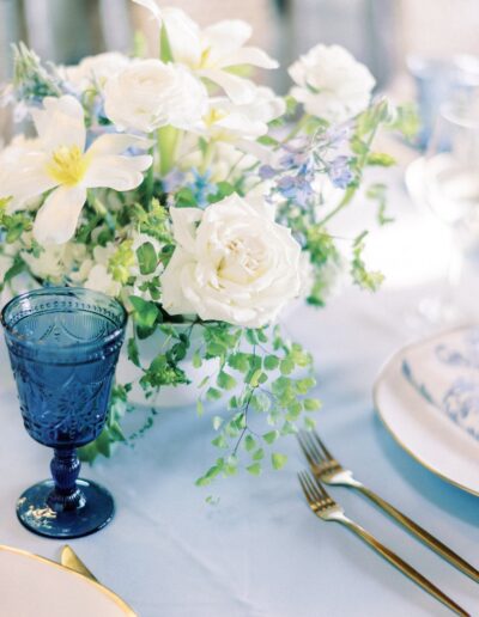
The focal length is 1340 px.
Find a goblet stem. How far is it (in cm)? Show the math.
Pixel: (65, 481)
Opposite edges: (65, 450), (66, 511)
Size in pixels = √((66 - 65)² + (511 - 450)²) = 61 px
Real size ≈ 4.4 cm
Distance = focal length × real size / size in pixels = 1340 × 4.4 / 61 = 96.7 cm
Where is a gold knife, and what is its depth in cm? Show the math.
Pixel: (74, 562)
Opposite edges: (61, 549), (97, 581)
Size in pixels = √((97 - 61)² + (581 - 549)²) = 48 px
Real size ≈ 3.3 cm
Distance = focal length × real size / size in pixels = 1340 × 3.3 / 48 = 92.1 cm
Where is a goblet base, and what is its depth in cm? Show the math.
Pixel: (67, 518)
Opposite edges: (17, 512), (114, 509)
Size in pixels = √((114 - 17)² + (512 - 509)²) = 97 px
Real size ≈ 7.0 cm
Distance = focal length × real size / size in pixels = 1340 × 7.0 / 97 = 96.7 cm
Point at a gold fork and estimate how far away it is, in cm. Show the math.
Pixel: (392, 557)
Opposite edges: (298, 476), (470, 616)
Size in pixels = √((470 - 298)² + (616 - 476)²) = 222 px
Real size ≈ 16.3 cm
Distance = focal length × real size / size in pixels = 1340 × 16.3 / 222 = 98.4 cm
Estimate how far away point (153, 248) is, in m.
0.940
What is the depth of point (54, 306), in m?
0.948
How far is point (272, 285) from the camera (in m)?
0.916
